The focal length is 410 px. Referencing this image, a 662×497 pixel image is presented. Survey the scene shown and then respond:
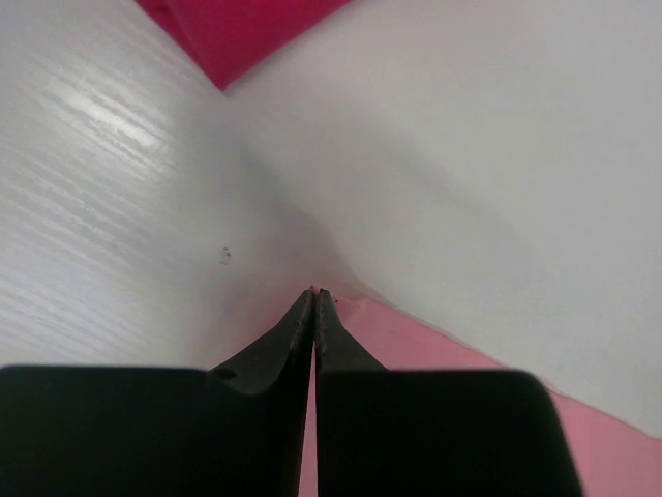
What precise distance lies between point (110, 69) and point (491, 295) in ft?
0.675

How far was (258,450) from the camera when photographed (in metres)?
0.056

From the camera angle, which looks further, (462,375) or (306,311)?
(306,311)

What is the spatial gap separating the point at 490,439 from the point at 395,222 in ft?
0.549

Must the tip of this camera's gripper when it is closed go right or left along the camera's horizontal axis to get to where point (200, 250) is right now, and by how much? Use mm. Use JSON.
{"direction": "left", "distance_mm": 49}

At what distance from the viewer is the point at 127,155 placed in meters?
0.155

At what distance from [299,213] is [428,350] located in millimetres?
103

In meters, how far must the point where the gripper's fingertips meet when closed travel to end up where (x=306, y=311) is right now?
0.028

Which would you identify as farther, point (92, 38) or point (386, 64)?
point (386, 64)

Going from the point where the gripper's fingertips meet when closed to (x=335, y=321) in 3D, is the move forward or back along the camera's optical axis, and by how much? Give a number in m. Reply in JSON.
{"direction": "back", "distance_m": 0.036}

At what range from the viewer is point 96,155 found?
0.499ft

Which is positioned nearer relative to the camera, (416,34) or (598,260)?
(416,34)

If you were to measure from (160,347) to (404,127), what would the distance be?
0.479 feet

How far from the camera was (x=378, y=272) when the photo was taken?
7.81 inches

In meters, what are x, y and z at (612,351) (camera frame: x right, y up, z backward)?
(0.184, -0.065, -0.262)

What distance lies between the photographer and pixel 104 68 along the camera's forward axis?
0.146m

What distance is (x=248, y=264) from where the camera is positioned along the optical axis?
179 mm

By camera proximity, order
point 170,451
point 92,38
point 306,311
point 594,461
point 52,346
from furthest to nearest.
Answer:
1. point 594,461
2. point 52,346
3. point 92,38
4. point 306,311
5. point 170,451

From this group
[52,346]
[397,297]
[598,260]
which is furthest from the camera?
[598,260]

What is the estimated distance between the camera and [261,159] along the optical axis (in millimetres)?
170

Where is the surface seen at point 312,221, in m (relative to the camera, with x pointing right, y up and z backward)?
(-0.008, 0.014, -0.183)

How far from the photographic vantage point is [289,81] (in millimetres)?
166

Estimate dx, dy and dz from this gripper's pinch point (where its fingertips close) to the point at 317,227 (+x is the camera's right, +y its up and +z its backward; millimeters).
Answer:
(0, 28, -35)

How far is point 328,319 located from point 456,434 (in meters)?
0.083

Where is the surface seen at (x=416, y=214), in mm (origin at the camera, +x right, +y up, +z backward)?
(41, 18, -197)

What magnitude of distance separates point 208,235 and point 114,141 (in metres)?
0.050

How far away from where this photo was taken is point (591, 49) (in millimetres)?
203
